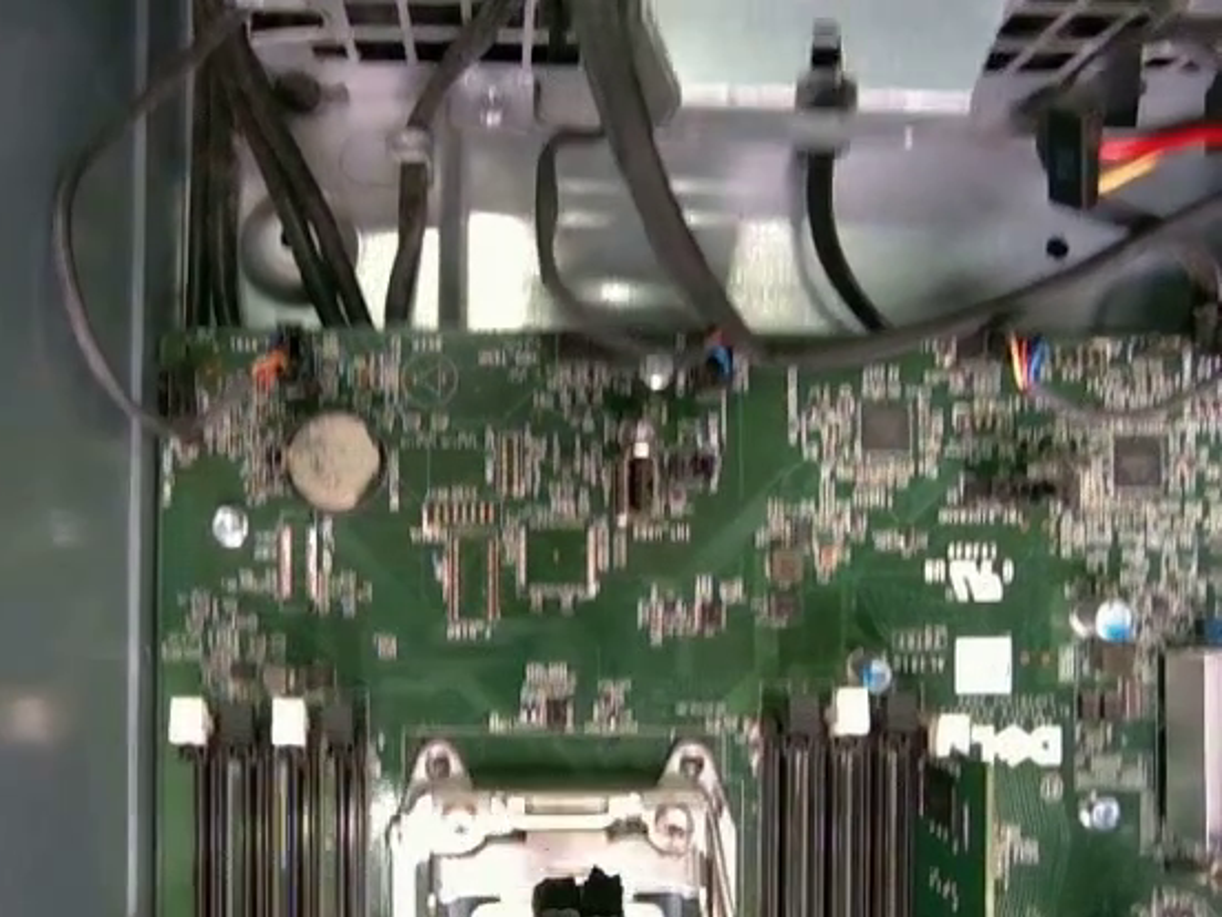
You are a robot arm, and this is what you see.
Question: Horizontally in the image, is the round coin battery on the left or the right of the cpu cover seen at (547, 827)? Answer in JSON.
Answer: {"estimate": "left"}

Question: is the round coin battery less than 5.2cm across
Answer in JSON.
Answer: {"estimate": true}

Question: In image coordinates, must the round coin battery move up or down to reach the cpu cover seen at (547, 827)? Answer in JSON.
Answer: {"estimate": "down"}

